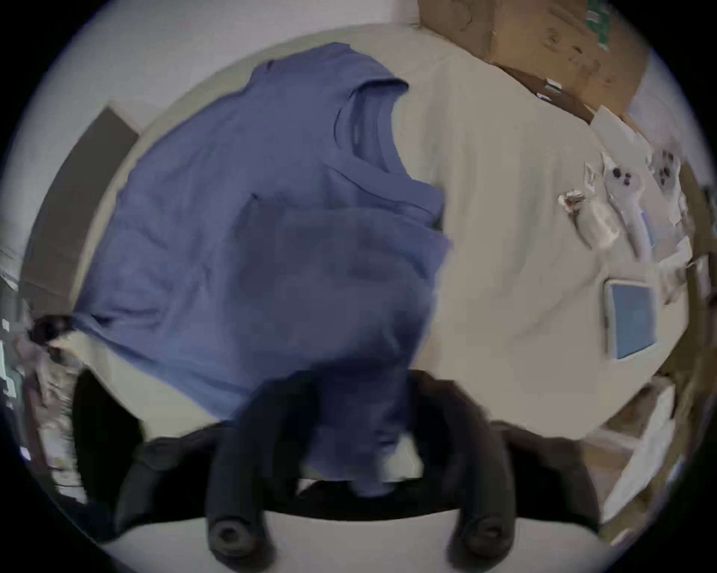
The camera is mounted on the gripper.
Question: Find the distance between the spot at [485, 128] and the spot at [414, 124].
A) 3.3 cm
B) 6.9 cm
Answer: B

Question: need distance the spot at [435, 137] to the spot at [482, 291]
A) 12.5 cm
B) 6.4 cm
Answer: A

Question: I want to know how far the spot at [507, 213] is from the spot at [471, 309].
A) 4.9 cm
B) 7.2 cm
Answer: B

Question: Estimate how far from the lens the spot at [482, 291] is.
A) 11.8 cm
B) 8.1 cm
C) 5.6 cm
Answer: A

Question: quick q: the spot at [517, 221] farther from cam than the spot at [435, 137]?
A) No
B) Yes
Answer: A

